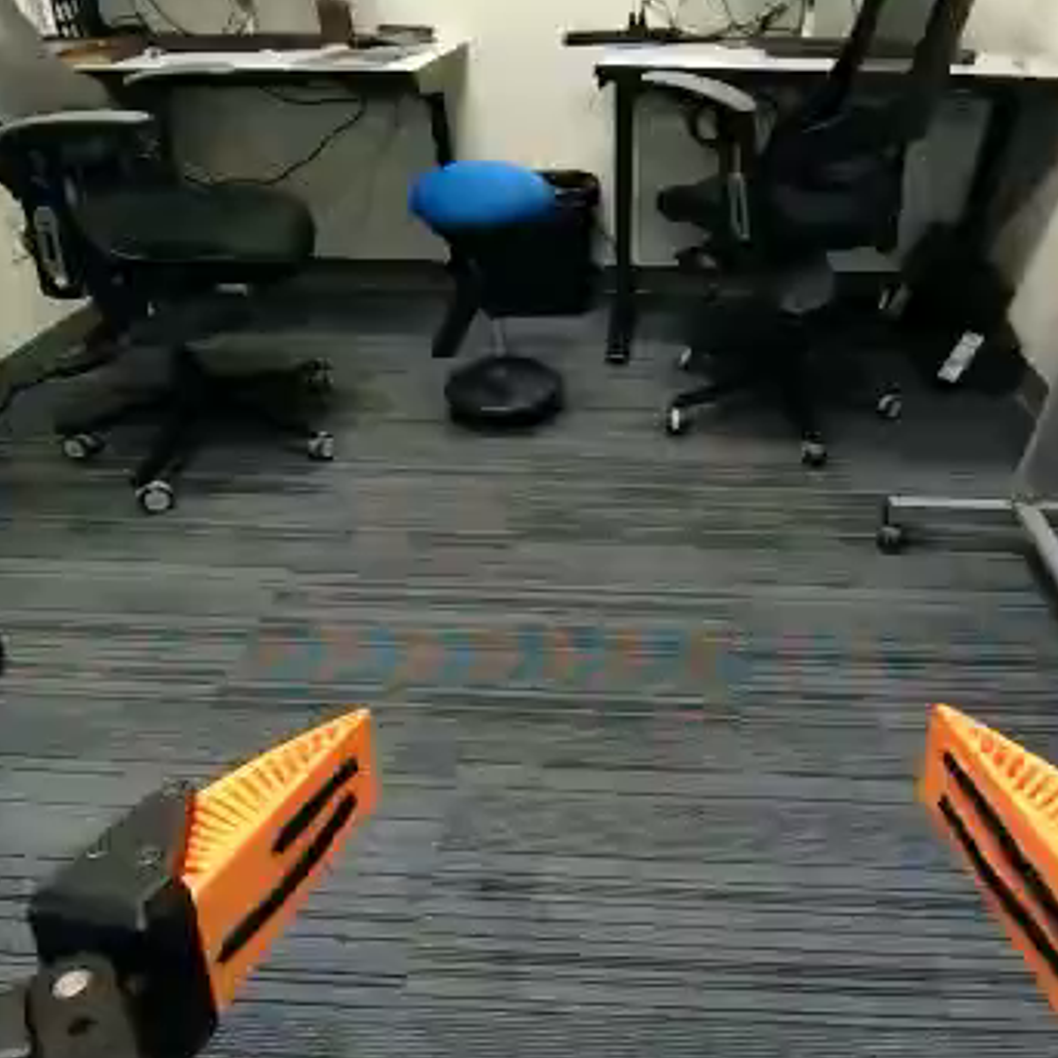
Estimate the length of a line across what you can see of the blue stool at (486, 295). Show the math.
Actual size ~ 62.3 cm
Endpoints: (482, 161), (491, 426)
Apparent size = sqrt((491 - 482)**2 + (426 - 161)**2) = 265 px
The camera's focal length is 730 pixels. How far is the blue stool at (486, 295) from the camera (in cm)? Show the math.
Depth = focal length * actual size / apparent size = 730 * 62.3 / 265 = 171.6 cm
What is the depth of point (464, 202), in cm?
159.8
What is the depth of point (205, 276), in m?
1.524
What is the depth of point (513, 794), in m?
1.151
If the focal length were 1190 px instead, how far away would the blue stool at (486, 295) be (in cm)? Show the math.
Depth = focal length * actual size / apparent size = 1190 * 62.3 / 265 = 279.8 cm
